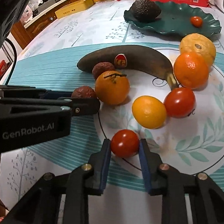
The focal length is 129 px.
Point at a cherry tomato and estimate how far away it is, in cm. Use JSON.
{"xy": [125, 146], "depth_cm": 10.9}
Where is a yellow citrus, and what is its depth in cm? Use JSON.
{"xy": [149, 112], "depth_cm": 11.7}
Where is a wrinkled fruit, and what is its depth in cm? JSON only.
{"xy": [83, 92], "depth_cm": 14.0}
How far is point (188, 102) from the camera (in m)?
0.116
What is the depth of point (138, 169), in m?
0.117
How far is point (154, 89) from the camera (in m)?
0.160
